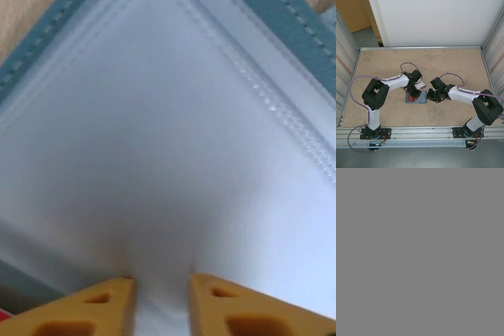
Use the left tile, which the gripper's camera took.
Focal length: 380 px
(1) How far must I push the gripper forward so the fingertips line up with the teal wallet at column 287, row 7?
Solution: 1.1 cm
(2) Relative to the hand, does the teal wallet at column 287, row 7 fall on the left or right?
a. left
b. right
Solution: b
